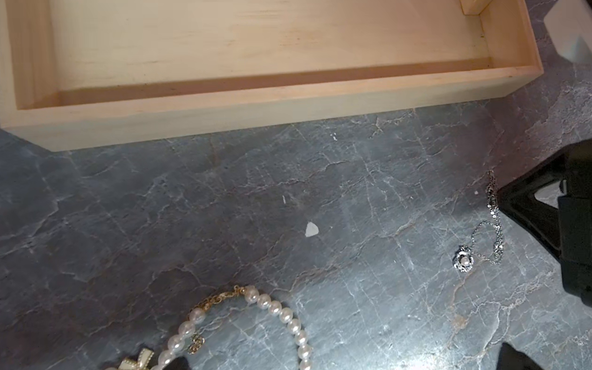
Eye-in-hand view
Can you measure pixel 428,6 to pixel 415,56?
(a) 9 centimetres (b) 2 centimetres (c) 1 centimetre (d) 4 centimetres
d
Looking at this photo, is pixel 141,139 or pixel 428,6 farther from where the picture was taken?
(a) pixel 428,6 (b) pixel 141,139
a
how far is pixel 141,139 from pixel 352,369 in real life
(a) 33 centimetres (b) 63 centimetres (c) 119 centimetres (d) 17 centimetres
d
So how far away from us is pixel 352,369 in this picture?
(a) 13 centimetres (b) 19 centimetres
b
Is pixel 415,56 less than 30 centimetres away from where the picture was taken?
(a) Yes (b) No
a
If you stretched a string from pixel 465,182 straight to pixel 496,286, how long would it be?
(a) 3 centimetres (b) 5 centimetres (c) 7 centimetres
c
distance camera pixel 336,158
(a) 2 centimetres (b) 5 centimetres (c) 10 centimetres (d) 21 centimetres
d
